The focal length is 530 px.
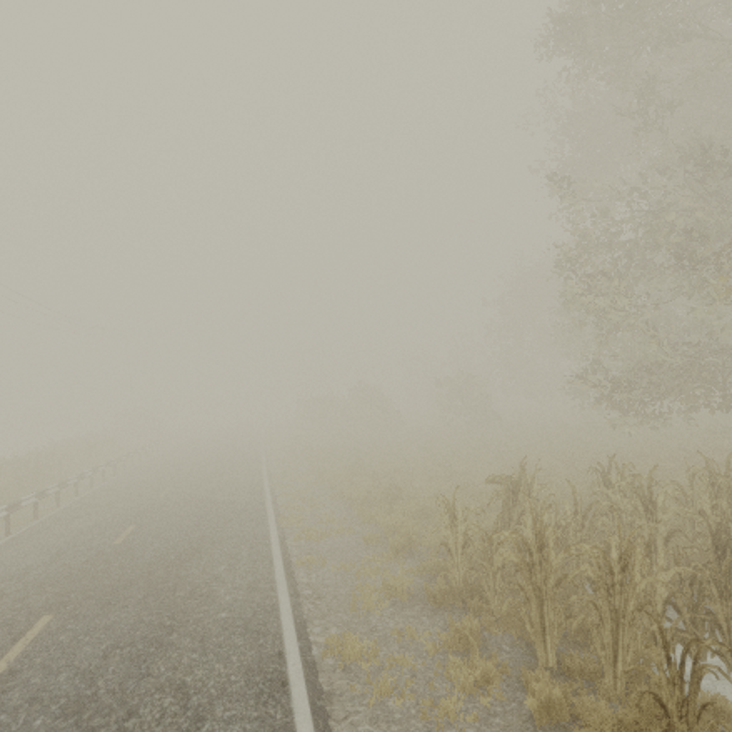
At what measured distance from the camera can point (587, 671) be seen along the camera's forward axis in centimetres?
596

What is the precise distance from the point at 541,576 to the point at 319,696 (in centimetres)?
277

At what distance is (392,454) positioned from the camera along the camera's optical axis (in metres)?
23.3

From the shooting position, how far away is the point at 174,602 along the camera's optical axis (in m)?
8.01

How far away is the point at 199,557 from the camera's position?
10.3 metres

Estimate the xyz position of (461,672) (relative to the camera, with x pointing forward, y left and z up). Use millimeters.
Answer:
(6130, -1010, -3443)

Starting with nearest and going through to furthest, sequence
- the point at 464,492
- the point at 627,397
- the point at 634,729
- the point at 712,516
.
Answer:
the point at 634,729
the point at 712,516
the point at 464,492
the point at 627,397

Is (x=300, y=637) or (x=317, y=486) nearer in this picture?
(x=300, y=637)

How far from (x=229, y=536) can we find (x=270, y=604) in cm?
432

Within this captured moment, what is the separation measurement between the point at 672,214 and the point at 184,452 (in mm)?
28653

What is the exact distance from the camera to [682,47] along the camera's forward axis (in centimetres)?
1666

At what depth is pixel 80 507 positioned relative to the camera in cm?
1696

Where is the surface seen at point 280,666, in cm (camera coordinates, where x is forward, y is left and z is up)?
(612, 103, -351)

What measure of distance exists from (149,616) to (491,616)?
4.89 metres

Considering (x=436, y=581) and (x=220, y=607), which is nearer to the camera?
(x=220, y=607)

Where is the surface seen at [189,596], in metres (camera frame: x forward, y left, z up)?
(8.28, 2.89, -3.73)

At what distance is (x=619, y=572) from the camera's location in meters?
5.84

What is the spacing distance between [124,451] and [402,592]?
108ft

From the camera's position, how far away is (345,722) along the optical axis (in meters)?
5.28

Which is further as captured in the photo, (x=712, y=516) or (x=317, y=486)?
(x=317, y=486)

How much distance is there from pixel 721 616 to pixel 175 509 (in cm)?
1299

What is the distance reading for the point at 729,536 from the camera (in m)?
7.46

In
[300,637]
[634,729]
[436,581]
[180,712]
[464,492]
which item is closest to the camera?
[634,729]
